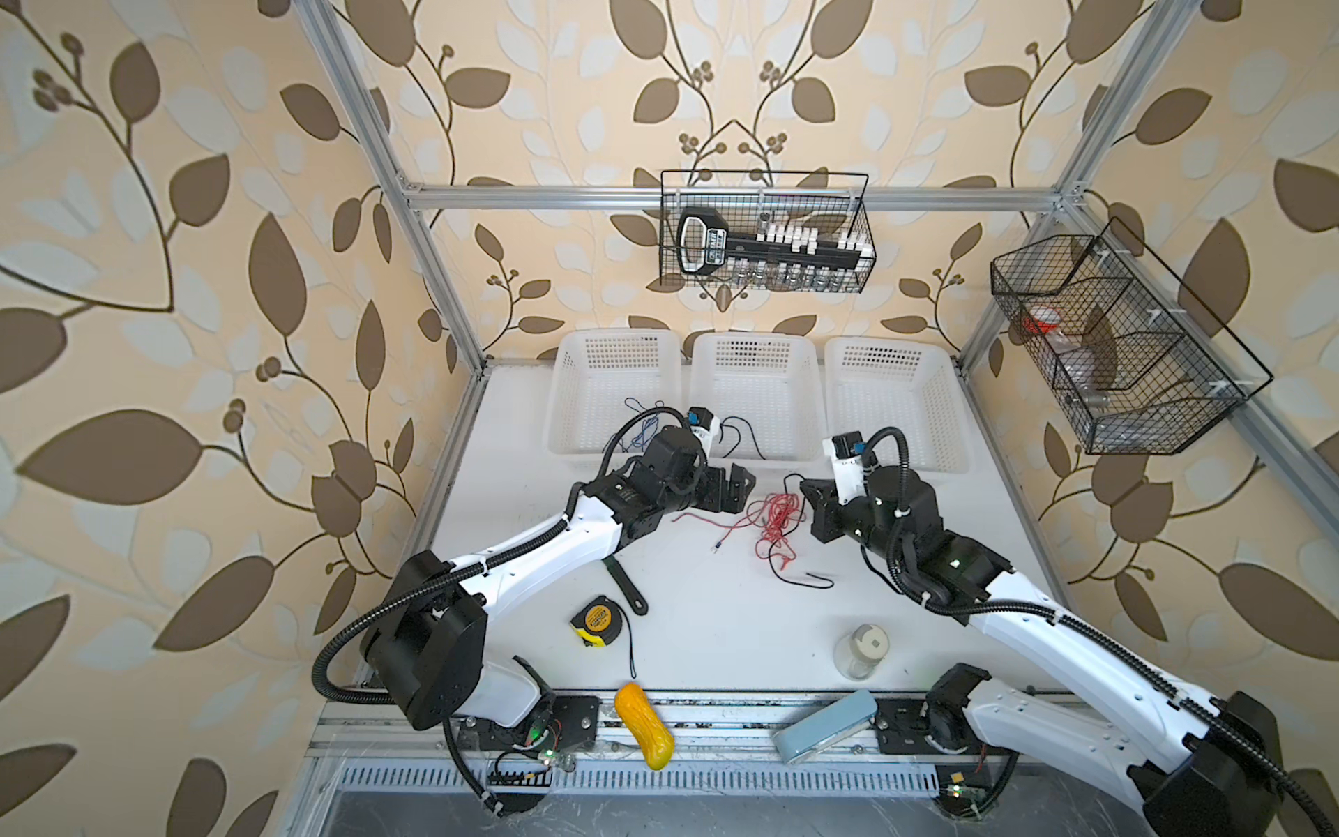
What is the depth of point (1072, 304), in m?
0.877
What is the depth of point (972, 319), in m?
1.156
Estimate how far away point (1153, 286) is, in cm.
75.0
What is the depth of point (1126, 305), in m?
0.765
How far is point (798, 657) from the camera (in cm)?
81.9
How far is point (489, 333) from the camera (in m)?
1.200
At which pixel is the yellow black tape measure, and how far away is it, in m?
(601, 621), 0.819 m
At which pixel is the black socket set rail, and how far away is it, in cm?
(706, 243), 85.5 cm
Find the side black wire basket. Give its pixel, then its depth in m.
(1139, 367), 0.736 m
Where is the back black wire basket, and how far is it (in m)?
(720, 229), 0.832 m
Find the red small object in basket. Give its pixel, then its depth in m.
(1047, 328), 0.822 m
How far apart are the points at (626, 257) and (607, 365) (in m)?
0.266
